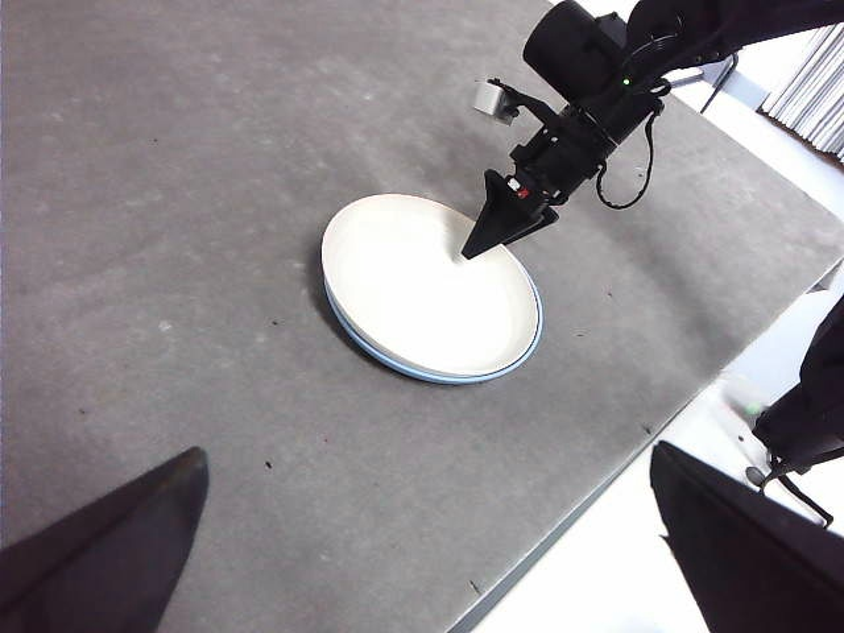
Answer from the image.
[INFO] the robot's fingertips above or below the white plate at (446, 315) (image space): below
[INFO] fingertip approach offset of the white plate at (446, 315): 15.2in
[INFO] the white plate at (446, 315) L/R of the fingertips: right
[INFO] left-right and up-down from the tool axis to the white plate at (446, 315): right by 0.5in, then down by 4.4in
